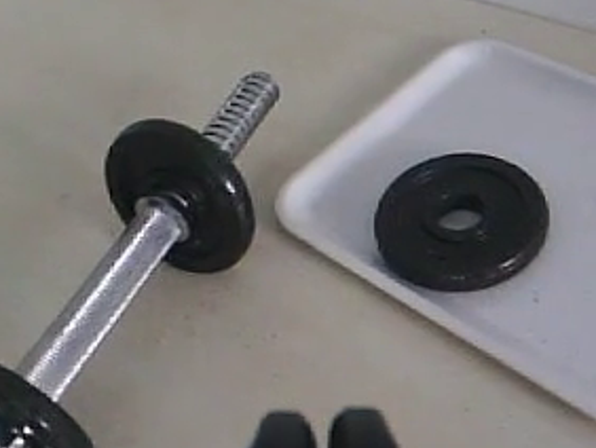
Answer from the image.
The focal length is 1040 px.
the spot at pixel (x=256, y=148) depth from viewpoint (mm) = 653
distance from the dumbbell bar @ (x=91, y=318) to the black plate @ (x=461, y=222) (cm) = 20.3
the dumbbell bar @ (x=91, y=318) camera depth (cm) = 49.8
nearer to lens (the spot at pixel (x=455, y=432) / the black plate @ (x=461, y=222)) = spot at pixel (x=455, y=432)
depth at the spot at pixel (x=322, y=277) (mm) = 564
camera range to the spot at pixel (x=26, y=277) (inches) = 23.9
